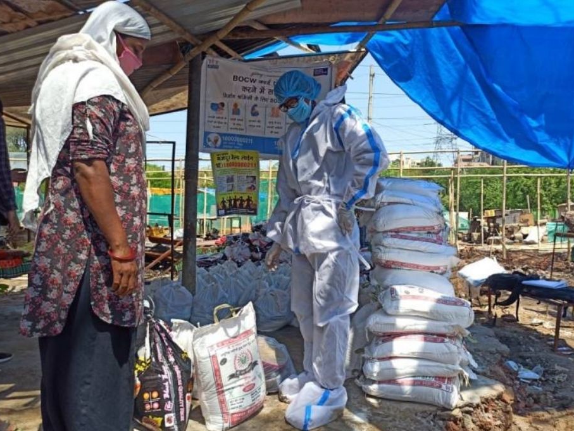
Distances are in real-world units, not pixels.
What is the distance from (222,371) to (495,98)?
124 inches

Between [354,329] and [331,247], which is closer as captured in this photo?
[331,247]

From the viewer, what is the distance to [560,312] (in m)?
4.76

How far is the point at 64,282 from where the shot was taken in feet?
5.78

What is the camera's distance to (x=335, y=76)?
4.78 metres

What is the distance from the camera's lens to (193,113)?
4207 mm

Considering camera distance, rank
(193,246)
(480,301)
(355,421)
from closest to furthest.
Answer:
1. (355,421)
2. (193,246)
3. (480,301)

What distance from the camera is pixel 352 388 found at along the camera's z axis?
10.8 feet

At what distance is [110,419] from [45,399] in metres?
0.27

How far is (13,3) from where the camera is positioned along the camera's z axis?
2.67 meters

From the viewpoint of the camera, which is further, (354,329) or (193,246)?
(193,246)

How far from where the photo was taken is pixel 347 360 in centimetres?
344

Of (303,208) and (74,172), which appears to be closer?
(74,172)

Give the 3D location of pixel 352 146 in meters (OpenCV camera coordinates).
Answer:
(0.37, -0.39, 2.87)

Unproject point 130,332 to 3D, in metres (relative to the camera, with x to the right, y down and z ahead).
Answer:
(-0.56, 0.42, 1.86)

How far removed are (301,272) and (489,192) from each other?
28.8m

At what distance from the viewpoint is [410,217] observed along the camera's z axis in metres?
3.51

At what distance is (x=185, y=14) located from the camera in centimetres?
333

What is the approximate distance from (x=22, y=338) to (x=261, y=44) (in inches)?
140

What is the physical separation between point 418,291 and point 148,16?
7.97 feet

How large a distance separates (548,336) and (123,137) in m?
5.40

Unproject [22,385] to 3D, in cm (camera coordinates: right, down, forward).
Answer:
(-165, 106, 326)

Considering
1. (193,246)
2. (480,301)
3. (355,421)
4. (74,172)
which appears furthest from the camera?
(480,301)
